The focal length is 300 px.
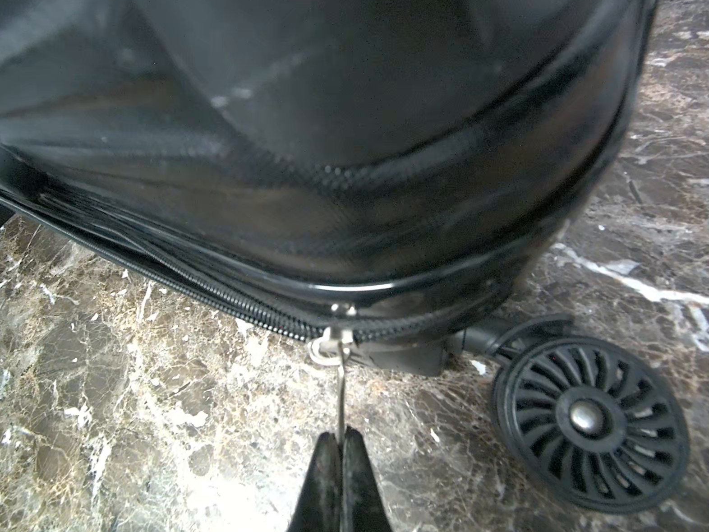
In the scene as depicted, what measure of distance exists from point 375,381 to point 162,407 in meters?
0.148

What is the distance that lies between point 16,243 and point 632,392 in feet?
2.000

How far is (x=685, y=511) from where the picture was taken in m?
0.123

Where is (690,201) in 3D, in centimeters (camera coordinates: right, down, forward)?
(18.5, -3.3, 18.1)

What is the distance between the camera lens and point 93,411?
210mm

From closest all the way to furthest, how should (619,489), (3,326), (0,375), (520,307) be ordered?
(619,489), (520,307), (0,375), (3,326)

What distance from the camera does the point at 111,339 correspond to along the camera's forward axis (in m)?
0.240

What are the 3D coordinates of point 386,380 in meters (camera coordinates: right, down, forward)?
(0.017, 0.060, 0.171)

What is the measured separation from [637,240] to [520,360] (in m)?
0.097

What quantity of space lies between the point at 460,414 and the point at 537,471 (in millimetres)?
35

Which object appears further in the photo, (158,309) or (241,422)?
(158,309)

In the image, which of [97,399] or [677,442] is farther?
[97,399]

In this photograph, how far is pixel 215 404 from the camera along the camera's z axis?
7.45 inches

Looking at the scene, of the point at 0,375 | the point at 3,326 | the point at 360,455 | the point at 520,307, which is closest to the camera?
the point at 360,455

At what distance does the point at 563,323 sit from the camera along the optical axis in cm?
16.1

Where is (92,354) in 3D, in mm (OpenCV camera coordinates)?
(-219, 69, 237)

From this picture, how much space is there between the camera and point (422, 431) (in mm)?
155

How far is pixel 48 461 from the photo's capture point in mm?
199

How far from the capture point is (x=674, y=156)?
197 millimetres

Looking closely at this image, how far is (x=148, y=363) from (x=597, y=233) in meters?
0.310

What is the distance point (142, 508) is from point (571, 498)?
22.2cm

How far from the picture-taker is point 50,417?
0.217m
